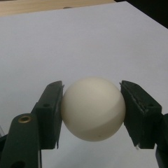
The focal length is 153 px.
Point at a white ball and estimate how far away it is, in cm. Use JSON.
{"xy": [93, 108], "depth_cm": 6.9}
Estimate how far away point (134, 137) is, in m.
0.08
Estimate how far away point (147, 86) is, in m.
0.29
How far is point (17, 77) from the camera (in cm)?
23.0
